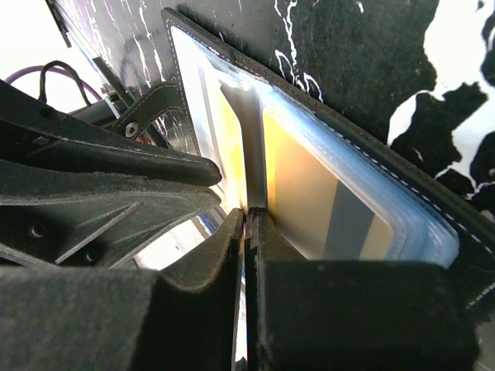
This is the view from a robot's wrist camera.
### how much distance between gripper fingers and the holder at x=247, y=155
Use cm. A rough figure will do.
I'd put it at 3 cm.

